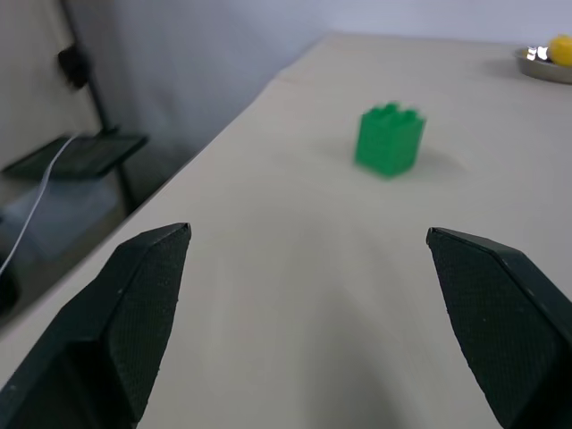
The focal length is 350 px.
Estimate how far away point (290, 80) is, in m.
0.486
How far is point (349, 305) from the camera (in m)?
0.159
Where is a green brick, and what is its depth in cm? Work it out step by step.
Location: (389, 141)
Opposite edges: (379, 174), (397, 103)
Size in the image = √((397 - 379)² + (174 - 103)²) = 73 px
Physical size ≈ 5.7 cm
Distance from the camera = focal length × physical size / size in the image = 350 × 5.7 / 73 = 27.3 cm
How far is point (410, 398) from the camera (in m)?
0.123
